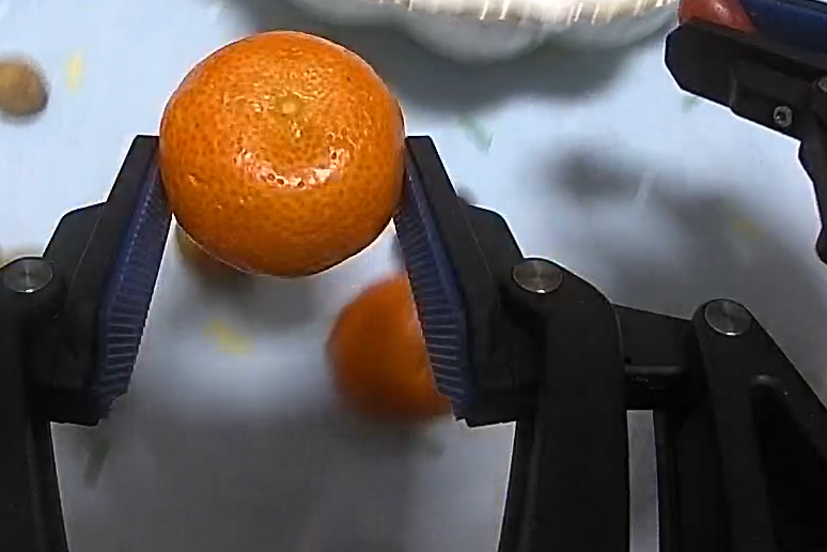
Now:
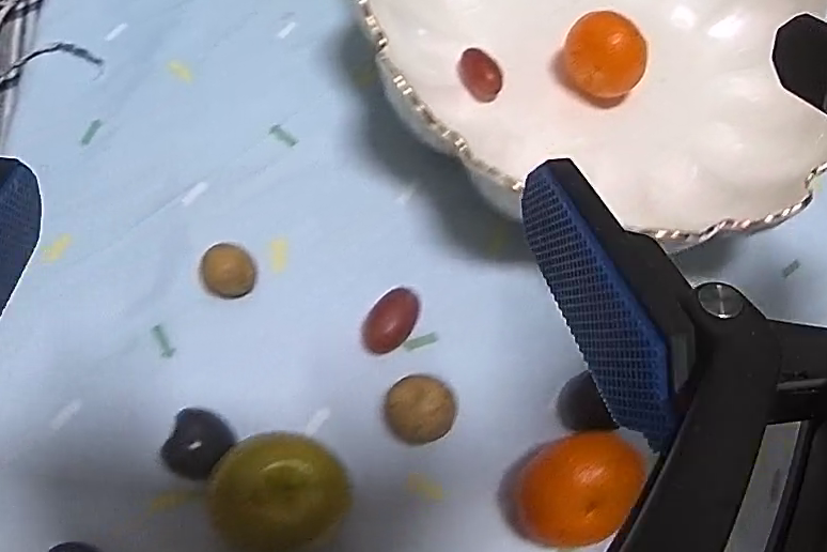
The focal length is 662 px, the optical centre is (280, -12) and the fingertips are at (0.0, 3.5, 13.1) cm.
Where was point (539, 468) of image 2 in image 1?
[364, 325]
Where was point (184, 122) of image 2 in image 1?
out of view
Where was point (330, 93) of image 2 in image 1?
out of view
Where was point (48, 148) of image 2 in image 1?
out of view
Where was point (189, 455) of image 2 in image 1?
out of view
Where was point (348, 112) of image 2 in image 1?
out of view
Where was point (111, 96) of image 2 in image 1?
out of view
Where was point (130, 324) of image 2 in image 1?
out of view
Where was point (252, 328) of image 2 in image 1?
[38, 148]
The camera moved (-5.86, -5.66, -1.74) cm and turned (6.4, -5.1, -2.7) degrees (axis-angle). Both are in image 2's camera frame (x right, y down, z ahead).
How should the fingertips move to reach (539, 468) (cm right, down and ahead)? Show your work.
Same point in image 1: (364, 325)
Lens distortion: too large to triangulate
Depth ≈ 16.5 cm
Right of the camera ≈ 8.6 cm
Down from the camera ≈ 16.0 cm
Offset = (right, down, depth) - fingertips = (8.6, 16.0, 16.5) - (0.0, 3.5, 13.1) = (8.6, 12.5, 3.4) cm
Between the fingers? no
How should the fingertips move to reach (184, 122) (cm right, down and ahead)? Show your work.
Same point in image 1: out of view, so can't triangulate
Depth ≈ 31.6 cm
Right of the camera ≈ -4.7 cm
Down from the camera ≈ 6.5 cm
Offset = (right, down, depth) - fingertips = (-4.7, 6.5, 31.6) - (0.0, 3.5, 13.1) = (-4.7, 3.0, 18.5) cm
Between the fingers? no
